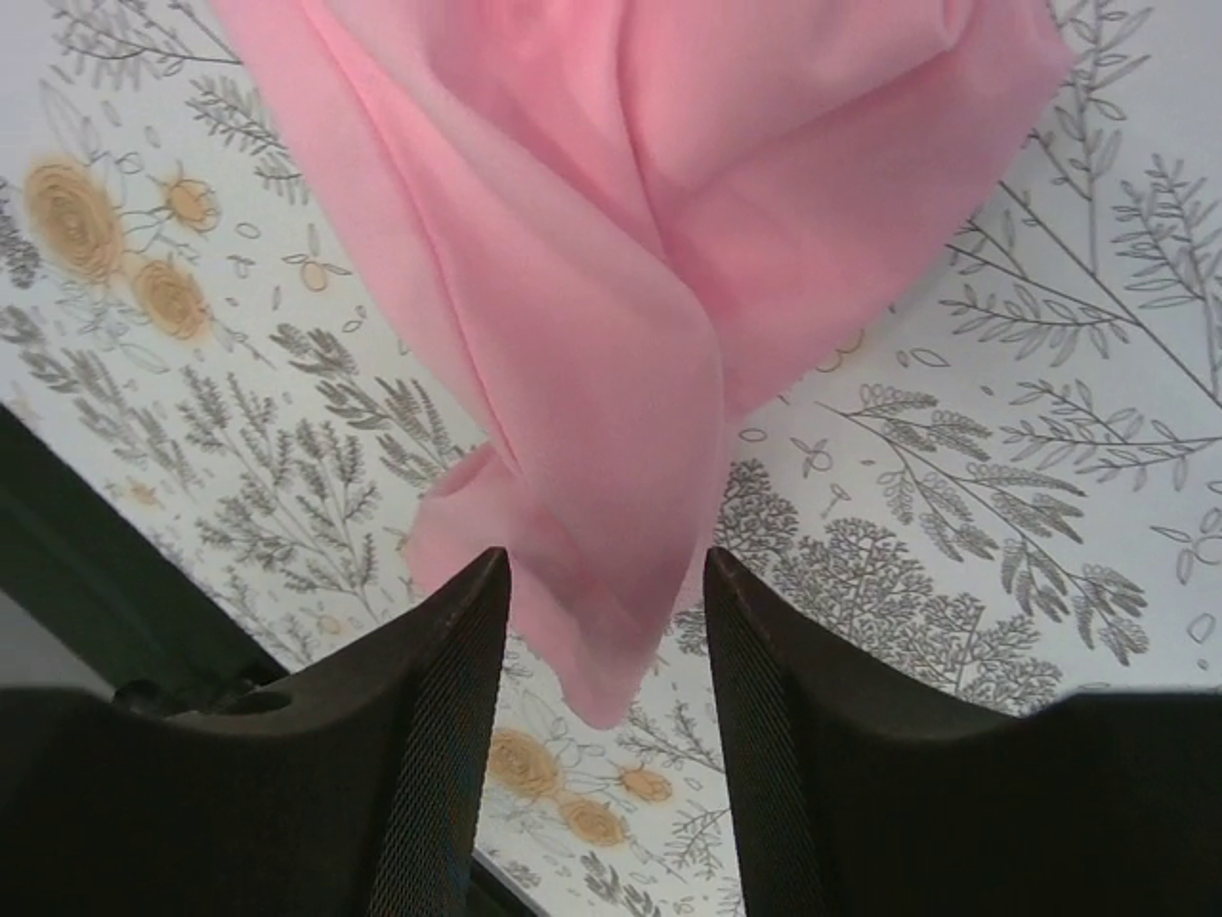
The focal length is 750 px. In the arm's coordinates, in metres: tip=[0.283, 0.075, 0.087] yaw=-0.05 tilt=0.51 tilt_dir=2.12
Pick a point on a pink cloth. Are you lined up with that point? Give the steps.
Pink cloth: pixel (621, 211)
Going straight down, the gripper lands at: (637, 507)
Gap right in the picture ≈ -0.011 m
Gap up in the picture ≈ 0.061 m
Picture right, in the arm's axes = (cos(yaw), sin(yaw)) = (cos(-0.05), sin(-0.05)) = (0.999, -0.050)
Picture up, in the arm's axes = (-sin(yaw), cos(yaw)) = (0.050, 0.999)
Move = gap right · picture right + gap up · picture up = -0.011 · (0.999, -0.050) + 0.061 · (0.050, 0.999) = (-0.008, 0.061) m
New position = tip + move = (0.283, 0.075) + (-0.008, 0.061) = (0.275, 0.136) m
Distance to move = √((-0.008)² + 0.061²) = 0.062 m
Lined up (within 0.02 m)? 0.062 ≥ 0.02, so no
